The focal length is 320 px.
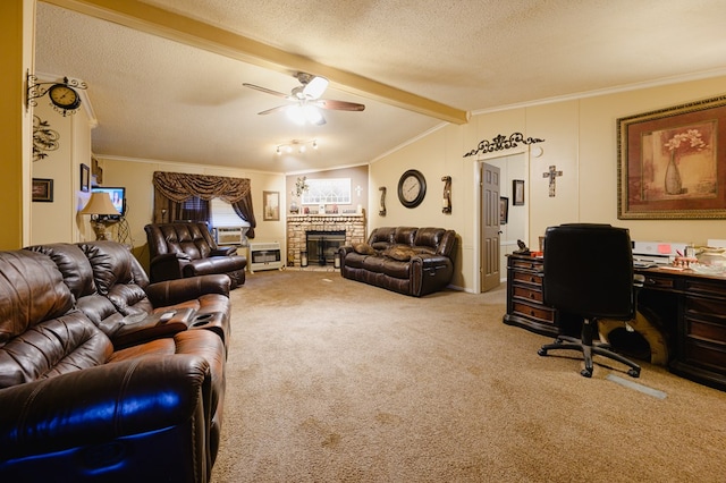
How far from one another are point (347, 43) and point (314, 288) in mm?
3607

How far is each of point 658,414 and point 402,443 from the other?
1.48 meters

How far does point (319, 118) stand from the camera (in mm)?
3490

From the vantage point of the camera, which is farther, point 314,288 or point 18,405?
point 314,288

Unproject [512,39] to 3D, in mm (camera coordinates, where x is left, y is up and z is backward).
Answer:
(-1223, 1660, -2582)

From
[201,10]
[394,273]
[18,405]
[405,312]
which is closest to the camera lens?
[18,405]

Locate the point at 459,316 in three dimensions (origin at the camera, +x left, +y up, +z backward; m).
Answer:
(-1.11, -0.86, -3.59)

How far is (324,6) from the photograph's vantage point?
2201mm

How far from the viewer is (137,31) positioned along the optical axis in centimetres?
240

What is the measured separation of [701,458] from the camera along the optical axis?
4.71 ft

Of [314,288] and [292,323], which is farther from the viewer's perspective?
[314,288]

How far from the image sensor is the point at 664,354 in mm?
2328

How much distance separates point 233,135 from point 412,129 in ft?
9.57

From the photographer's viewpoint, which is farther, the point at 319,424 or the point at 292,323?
the point at 292,323

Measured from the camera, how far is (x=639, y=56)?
2.72m

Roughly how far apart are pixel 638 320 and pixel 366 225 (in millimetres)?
5248

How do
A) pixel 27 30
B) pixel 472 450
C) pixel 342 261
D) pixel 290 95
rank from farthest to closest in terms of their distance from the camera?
pixel 342 261 > pixel 290 95 > pixel 27 30 > pixel 472 450

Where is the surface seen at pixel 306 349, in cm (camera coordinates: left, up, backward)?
(47, -91, -266)

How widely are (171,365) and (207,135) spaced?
485 cm

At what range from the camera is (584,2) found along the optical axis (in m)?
2.13

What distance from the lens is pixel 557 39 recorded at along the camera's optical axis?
2562mm

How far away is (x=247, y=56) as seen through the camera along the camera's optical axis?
264cm

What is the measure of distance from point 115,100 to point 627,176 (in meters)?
5.66
